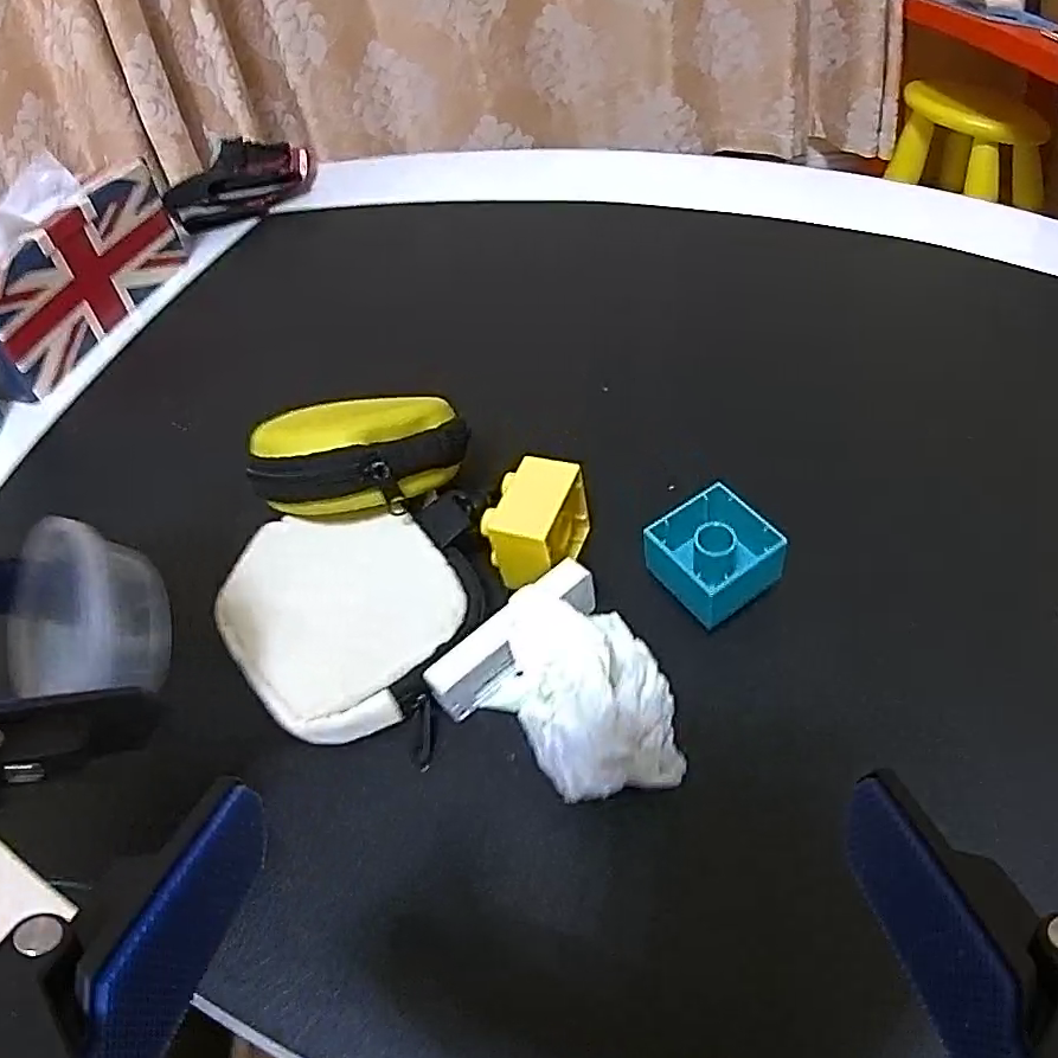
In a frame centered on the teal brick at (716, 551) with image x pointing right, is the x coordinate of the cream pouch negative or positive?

negative

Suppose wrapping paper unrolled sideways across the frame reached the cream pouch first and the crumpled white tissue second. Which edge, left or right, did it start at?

left

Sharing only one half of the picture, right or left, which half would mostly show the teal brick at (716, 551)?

right

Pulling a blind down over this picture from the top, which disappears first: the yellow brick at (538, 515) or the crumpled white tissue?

the yellow brick

